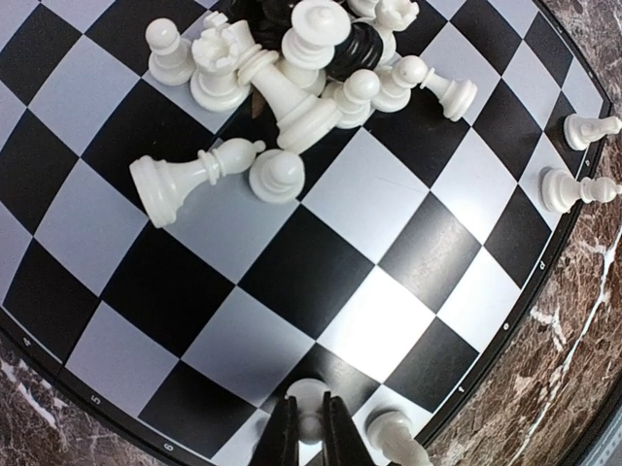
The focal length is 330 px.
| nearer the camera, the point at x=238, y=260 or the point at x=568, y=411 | point at x=238, y=260 |
